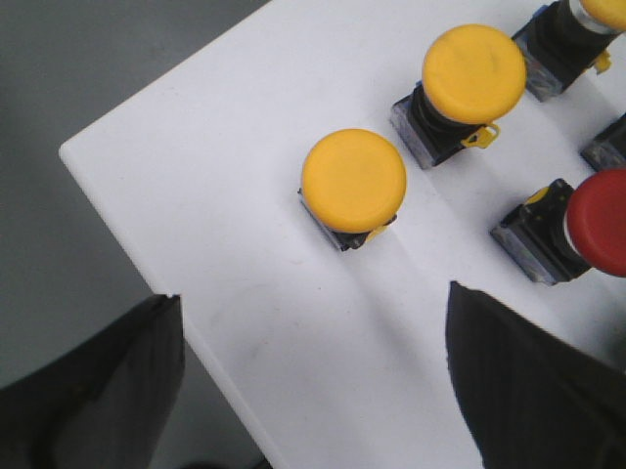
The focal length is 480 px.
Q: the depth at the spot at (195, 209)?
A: Approximately 24.3 cm.
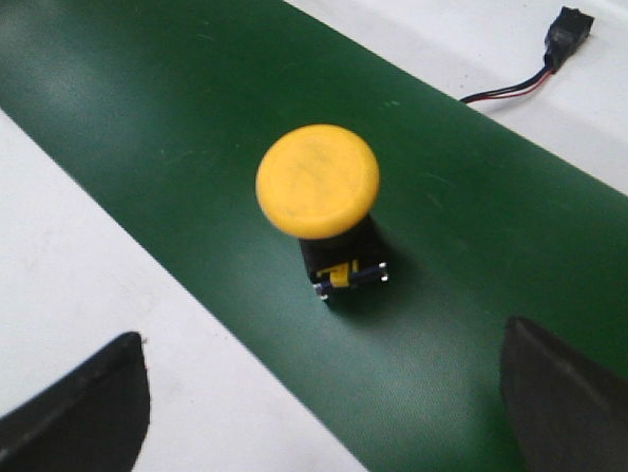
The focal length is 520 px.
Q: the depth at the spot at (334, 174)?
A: Approximately 15.0 cm.
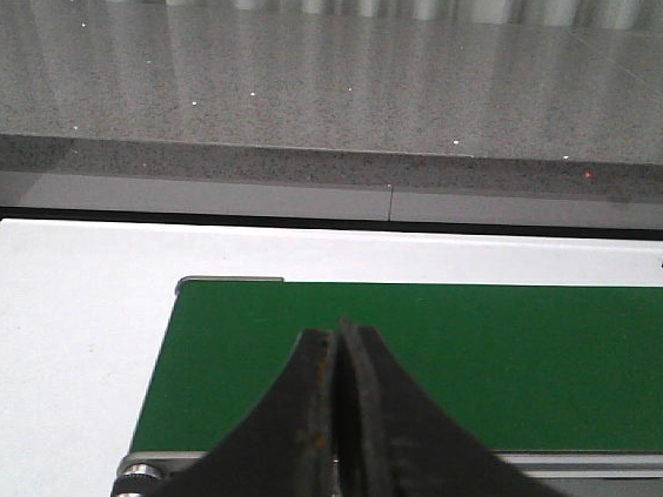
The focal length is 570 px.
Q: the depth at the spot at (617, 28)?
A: Approximately 111.9 cm.
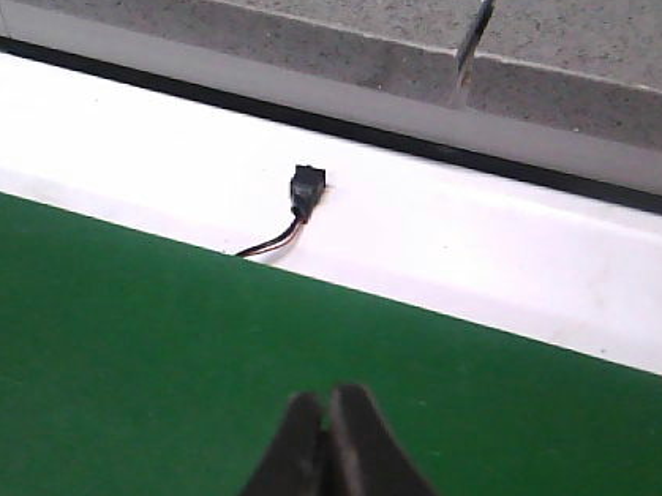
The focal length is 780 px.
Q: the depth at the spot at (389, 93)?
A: Approximately 51.0 cm.
